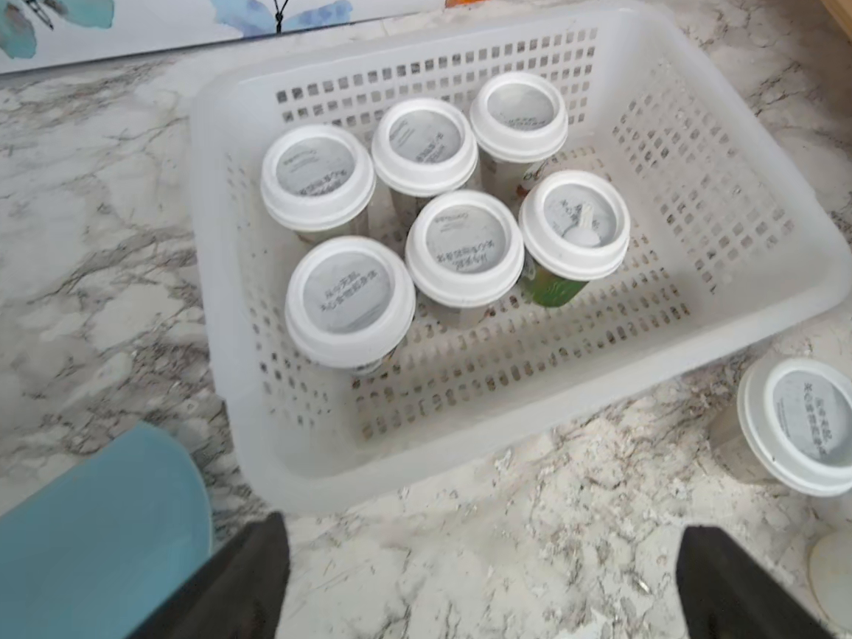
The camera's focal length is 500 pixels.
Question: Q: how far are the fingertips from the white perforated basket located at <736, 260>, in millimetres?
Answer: 297 mm

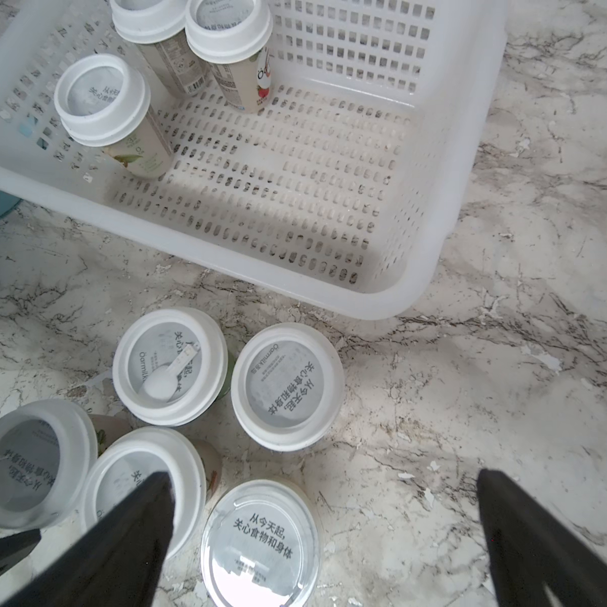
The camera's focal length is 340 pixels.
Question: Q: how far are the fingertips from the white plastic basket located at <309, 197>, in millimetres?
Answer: 263 mm

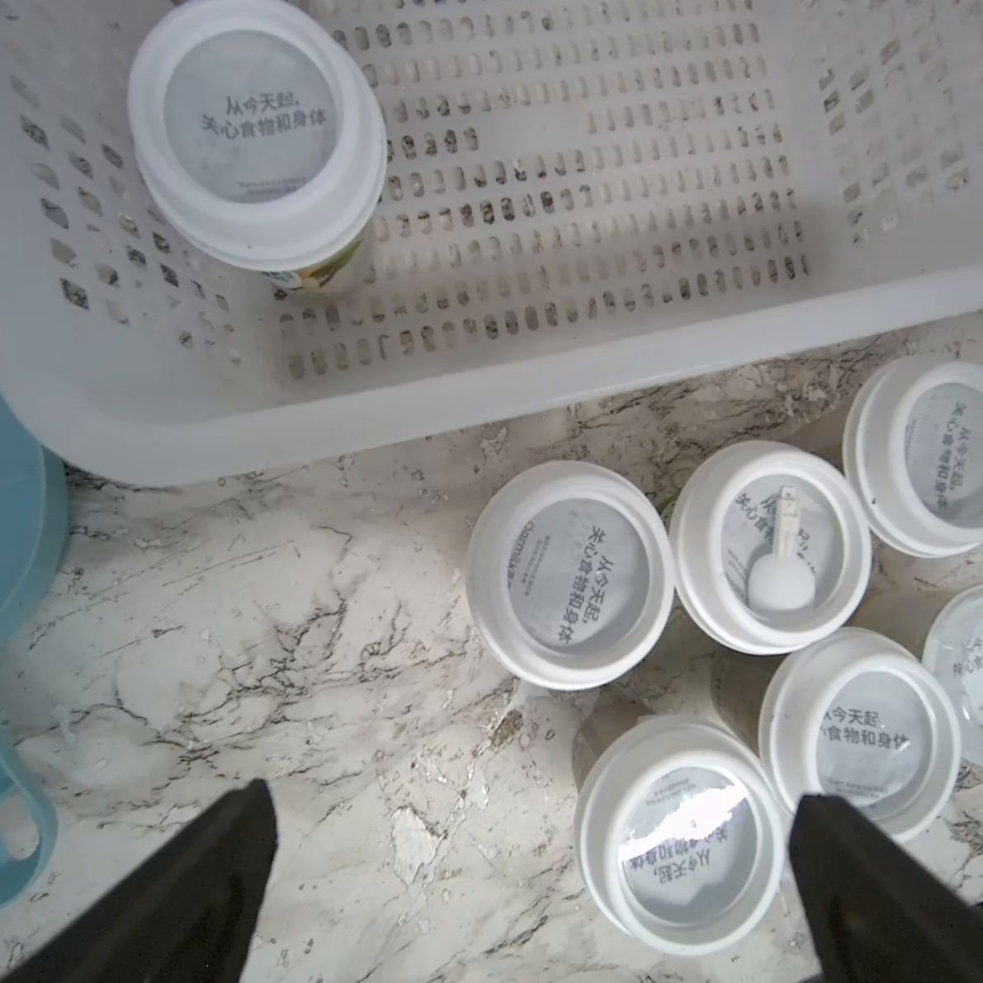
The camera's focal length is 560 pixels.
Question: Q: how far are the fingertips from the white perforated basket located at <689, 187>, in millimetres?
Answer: 271 mm

